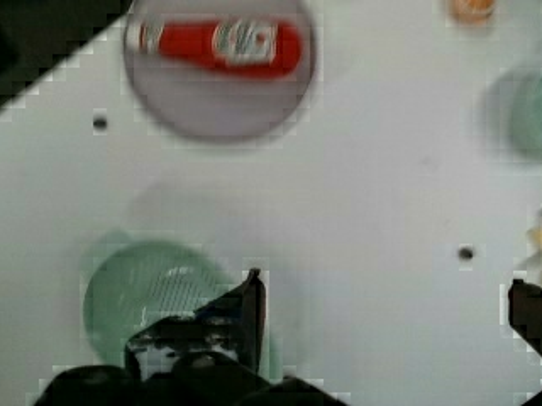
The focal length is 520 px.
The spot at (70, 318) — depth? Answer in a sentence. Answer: The depth is 55.5 cm.
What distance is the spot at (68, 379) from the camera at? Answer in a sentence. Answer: The spot at (68, 379) sits about 9.8 cm away.
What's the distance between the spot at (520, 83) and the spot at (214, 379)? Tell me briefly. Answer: 55.0 cm or so.
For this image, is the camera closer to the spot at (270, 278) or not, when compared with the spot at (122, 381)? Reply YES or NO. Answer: NO
